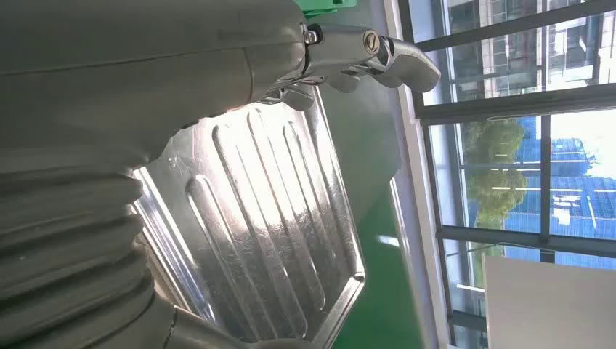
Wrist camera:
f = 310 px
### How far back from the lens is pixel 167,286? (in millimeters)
210 mm

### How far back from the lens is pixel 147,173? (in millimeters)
205 mm

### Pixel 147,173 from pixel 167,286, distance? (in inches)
3.0 in

